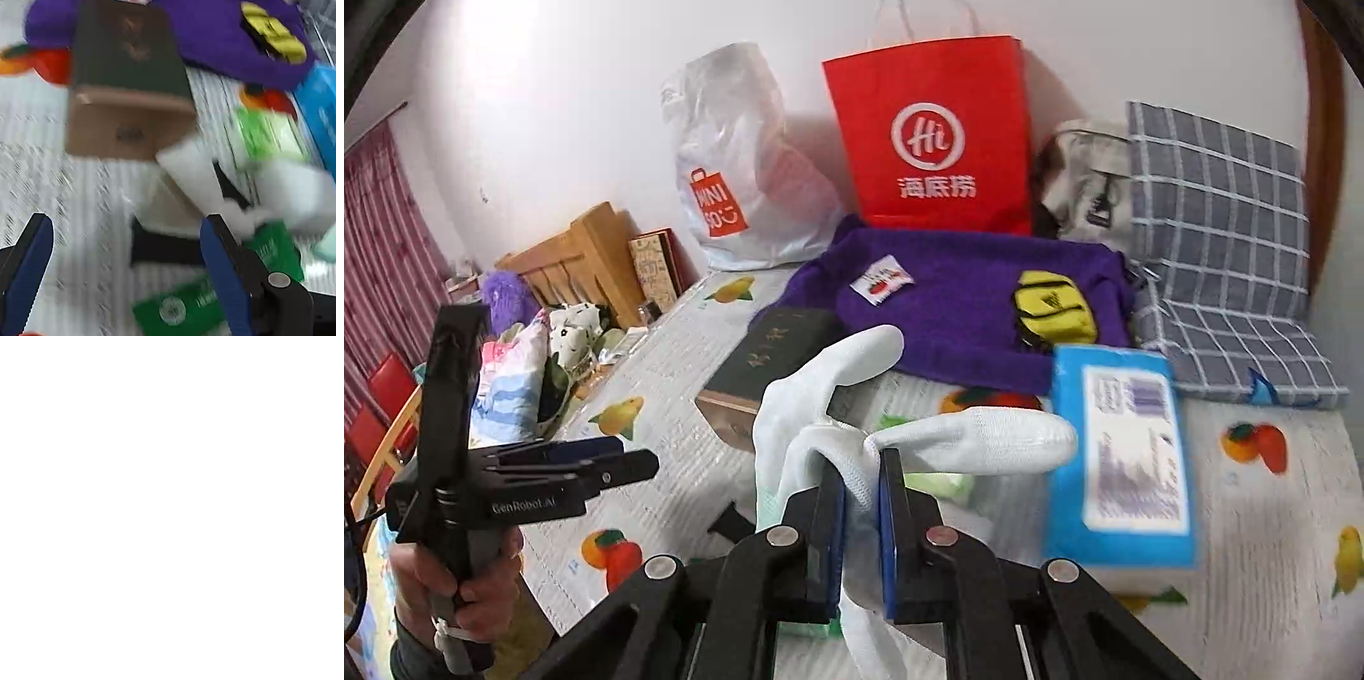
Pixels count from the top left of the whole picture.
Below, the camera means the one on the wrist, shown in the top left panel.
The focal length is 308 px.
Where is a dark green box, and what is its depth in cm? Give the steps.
Pixel: (127, 74)
Opposite edges: (70, 74), (189, 82)
Size in the image = √((189 − 70)² + (82 − 74)²) = 119 px
Actual size ≈ 7.7 cm
Depth = focal length × actual size ÷ size in the image = 308 × 7.7 ÷ 119 = 19.9 cm
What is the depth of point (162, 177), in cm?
22.3
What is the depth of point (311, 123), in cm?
30.5
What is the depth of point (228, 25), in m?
0.376
